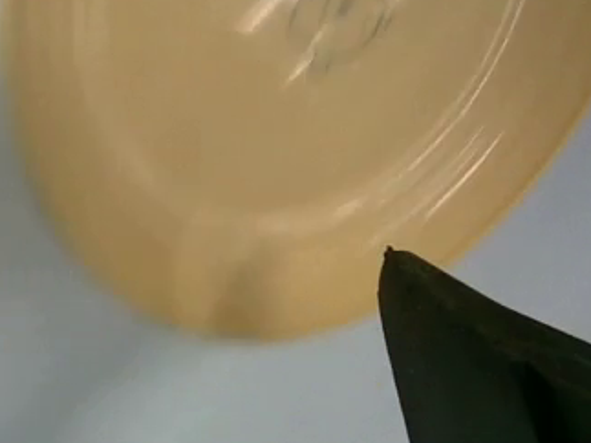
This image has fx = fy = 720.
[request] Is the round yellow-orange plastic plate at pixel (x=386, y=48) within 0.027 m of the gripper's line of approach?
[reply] Nope.
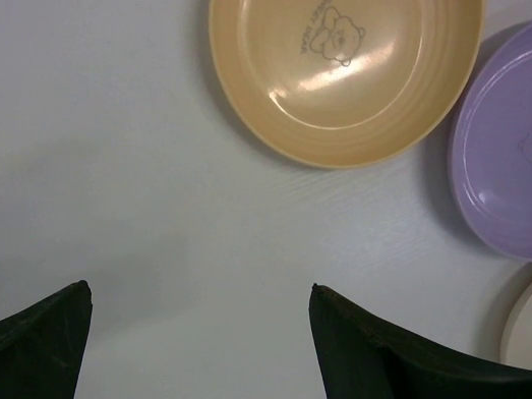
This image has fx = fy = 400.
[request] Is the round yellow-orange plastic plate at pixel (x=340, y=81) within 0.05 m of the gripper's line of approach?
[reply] Nope.
